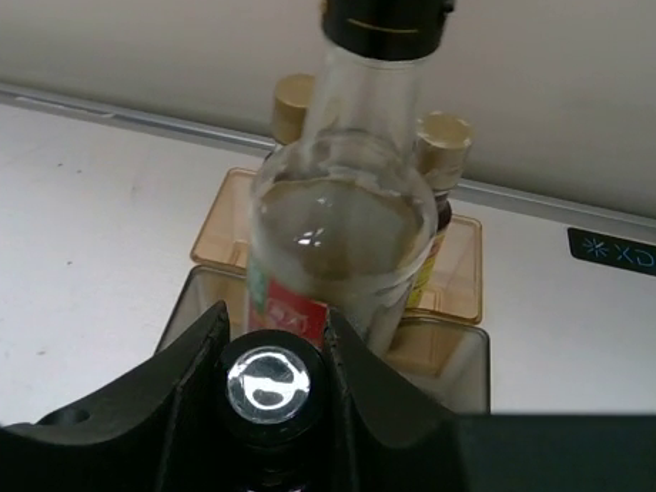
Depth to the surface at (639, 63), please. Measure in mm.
424 millimeters
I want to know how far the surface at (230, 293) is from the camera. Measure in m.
0.303 meters
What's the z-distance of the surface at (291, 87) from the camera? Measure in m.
0.261 meters
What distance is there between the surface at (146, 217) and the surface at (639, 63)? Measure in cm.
38.1 centimeters
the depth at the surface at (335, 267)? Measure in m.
0.178 meters
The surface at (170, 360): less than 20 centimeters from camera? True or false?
True
